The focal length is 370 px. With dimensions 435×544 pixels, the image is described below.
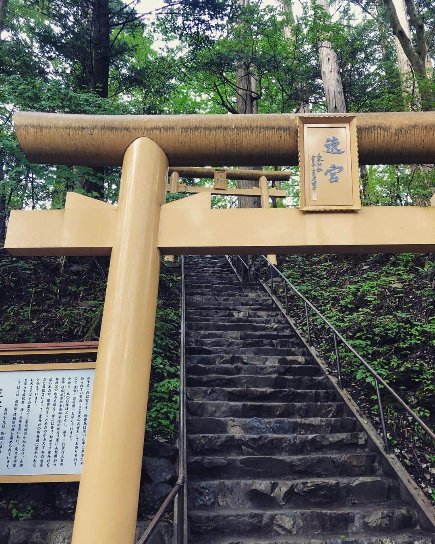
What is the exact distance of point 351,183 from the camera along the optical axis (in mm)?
3080

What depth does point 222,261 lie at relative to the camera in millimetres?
12609

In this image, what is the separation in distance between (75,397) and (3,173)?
4655 millimetres

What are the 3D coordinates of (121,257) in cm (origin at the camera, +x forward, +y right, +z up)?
(280, -72, 11)

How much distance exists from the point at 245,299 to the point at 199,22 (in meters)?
6.14

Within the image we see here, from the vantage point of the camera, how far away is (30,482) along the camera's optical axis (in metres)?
3.34

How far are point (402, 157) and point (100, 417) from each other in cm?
324

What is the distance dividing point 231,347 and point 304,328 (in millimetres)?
1559

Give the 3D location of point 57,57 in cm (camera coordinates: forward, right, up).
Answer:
(740, -319, 428)

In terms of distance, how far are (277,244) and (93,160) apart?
1757 mm

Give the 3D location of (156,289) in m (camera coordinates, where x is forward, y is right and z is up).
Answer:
(2.94, -0.48, -0.14)

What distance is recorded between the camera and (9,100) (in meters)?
5.20

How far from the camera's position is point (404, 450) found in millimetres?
4078

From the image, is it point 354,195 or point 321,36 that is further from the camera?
point 321,36

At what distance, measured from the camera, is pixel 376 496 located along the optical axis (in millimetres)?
3643

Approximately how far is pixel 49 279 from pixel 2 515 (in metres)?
3.57

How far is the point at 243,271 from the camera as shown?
34.2 feet

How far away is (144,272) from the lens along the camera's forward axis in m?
2.82

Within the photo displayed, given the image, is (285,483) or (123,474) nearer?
(123,474)

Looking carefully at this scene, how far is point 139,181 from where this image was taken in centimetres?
300

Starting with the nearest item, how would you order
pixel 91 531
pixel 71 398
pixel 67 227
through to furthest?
pixel 91 531 < pixel 67 227 < pixel 71 398

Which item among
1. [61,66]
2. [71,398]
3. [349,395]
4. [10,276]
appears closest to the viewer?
[71,398]

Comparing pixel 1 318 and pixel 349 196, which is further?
pixel 1 318
